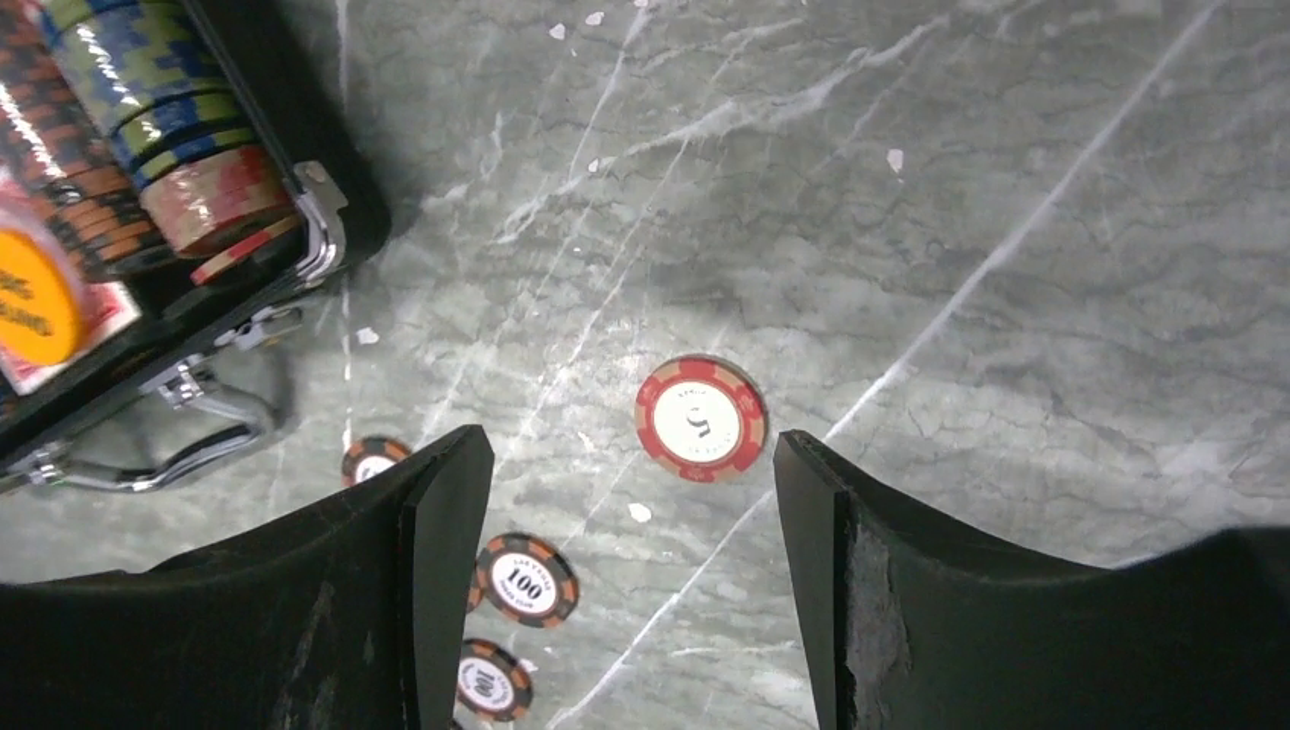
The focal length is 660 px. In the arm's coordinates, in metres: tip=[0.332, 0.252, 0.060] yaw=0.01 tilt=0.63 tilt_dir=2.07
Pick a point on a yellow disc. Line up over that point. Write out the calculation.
Yellow disc: pixel (41, 320)
Where the gripper would land: (692, 375)
Error right in the image: about -0.223 m
Error up in the image: about 0.008 m
Image right, in the arm's axes = (cos(yaw), sin(yaw)) = (cos(0.01), sin(0.01)) = (1.000, 0.010)
Image up, in the arm's axes = (-sin(yaw), cos(yaw)) = (-0.010, 1.000)
Move = error right * image right + error up * image up = -0.223 * (1.000, 0.010) + 0.008 * (-0.010, 1.000) = (-0.223, 0.006) m
Target = tip + move = (0.332, 0.252) + (-0.223, 0.006) = (0.109, 0.258) m
Distance to move = sqrt((-0.223)^2 + 0.006^2) = 0.223 m
Lined up before moving (within 0.02 m)? 0.223 >= 0.02, so no
